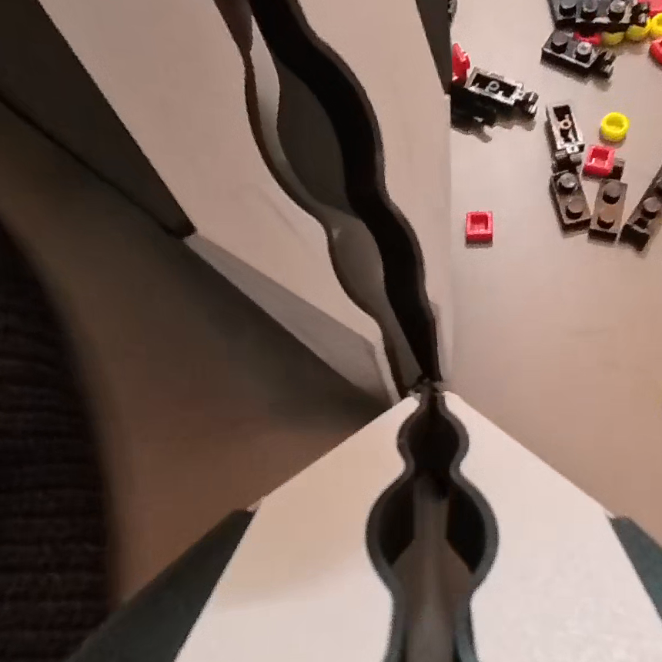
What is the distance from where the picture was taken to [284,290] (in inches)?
5.23

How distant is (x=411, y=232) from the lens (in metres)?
0.141

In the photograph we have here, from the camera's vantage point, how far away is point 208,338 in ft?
0.613

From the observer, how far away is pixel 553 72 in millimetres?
199

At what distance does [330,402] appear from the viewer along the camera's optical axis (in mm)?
171

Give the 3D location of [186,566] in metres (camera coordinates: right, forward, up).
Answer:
(-0.019, 0.085, -0.033)

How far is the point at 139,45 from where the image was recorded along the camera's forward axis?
0.390ft

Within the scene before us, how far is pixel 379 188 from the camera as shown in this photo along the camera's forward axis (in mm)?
137

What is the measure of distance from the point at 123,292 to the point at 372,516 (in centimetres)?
13.1

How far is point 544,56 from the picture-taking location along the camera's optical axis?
7.91 inches

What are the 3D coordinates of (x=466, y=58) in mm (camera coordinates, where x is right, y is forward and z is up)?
(43, 199, 78)

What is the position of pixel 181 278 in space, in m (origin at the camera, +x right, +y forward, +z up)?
(-0.041, 0.196, 0.012)

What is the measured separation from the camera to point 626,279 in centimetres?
16.8
